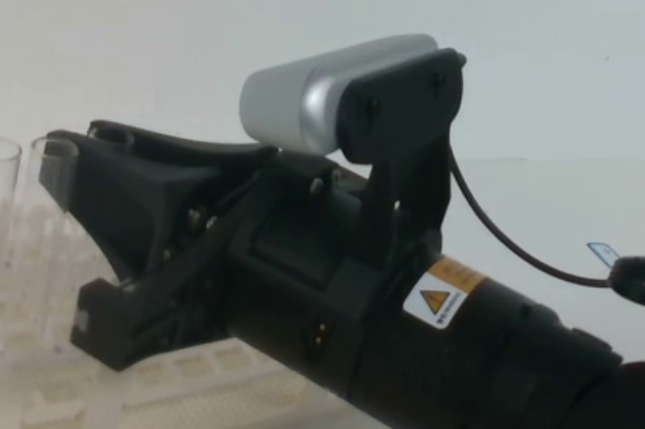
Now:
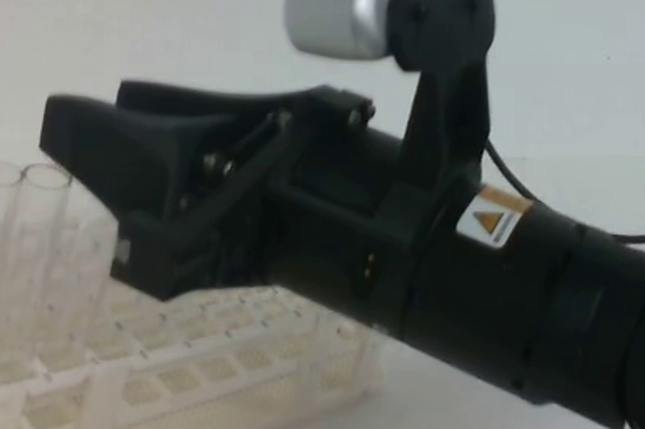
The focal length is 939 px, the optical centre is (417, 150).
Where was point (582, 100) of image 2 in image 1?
[581, 100]
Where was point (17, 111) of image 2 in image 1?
[17, 112]
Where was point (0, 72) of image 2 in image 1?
[0, 73]
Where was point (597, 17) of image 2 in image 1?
[596, 18]
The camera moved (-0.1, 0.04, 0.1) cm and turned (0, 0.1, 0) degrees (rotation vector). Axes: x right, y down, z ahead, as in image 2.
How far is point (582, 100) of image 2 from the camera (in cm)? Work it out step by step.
Same point in image 1: (581, 100)
Lens distortion: small
Corrected for the turn = (581, 100) rotated by (0, -0.1, 0) degrees = (579, 100)
Parallax in x = 579 - 582 = -3 px, too small to triangulate
Depth ≈ 70.2 cm
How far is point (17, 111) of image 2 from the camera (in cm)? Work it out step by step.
Same point in image 1: (17, 112)
Lens distortion: small
Corrected for the turn = (17, 112) rotated by (0, -0.1, 0) degrees = (15, 112)
Parallax in x = 15 - 17 = -2 px, too small to triangulate
Depth ≈ 50.7 cm
